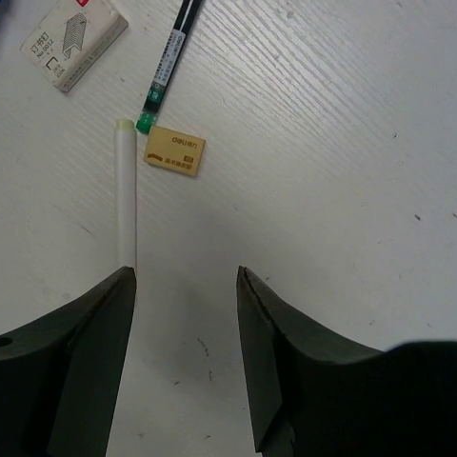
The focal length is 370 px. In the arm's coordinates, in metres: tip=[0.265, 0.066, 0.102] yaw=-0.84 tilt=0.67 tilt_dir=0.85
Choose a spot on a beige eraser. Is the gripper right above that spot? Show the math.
Beige eraser: at (176, 151)
Where the gripper would land: (204, 228)
Gap right in the image ≈ -0.016 m
Gap up in the image ≈ 0.048 m
Image right, in the arm's axes = (cos(yaw), sin(yaw)) = (cos(-0.84), sin(-0.84)) = (0.667, -0.745)
Image up, in the arm's axes = (-sin(yaw), cos(yaw)) = (0.745, 0.667)
Move = gap right × image right + gap up × image up = -0.016 × (0.667, -0.745) + 0.048 × (0.745, 0.667) = (0.025, 0.044) m
New position = tip + move = (0.265, 0.066) + (0.025, 0.044) = (0.290, 0.110) m
Distance to move = √(0.025² + 0.044²) = 0.051 m
Lined up (within 0.02 m)? 0.051 ≥ 0.02, so no
